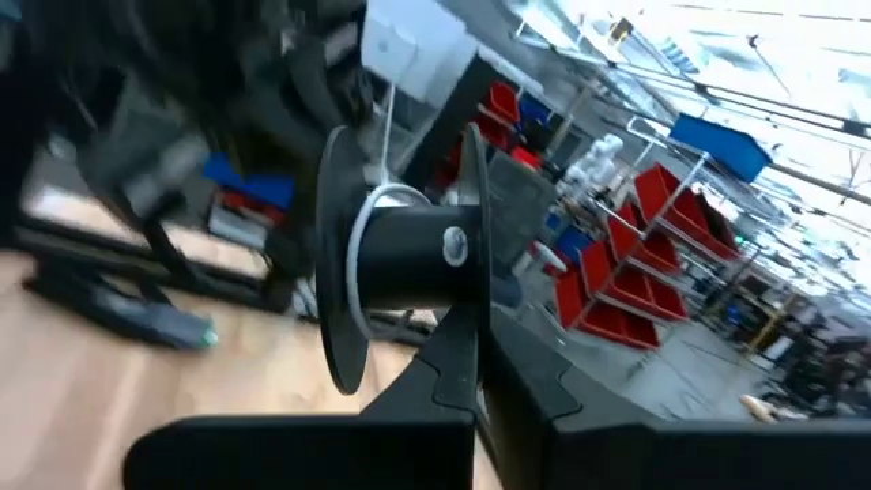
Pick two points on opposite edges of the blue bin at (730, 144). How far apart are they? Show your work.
Physical size ≈ 61.2 cm
Edges: (679, 118), (762, 168)
Size in the image = √((762 − 679)² + (168 − 118)²) = 97 px
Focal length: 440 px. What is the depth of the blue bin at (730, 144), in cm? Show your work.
Distance from the camera = focal length × physical size ÷ size in the image = 440 × 61.2 ÷ 97 = 277.6 cm
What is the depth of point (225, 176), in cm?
199.6
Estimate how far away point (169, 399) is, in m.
0.510
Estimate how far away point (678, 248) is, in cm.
330.1
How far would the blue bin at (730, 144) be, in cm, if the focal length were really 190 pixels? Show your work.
Distance from the camera = focal length × physical size ÷ size in the image = 190 × 61.2 ÷ 97 = 119.9 cm
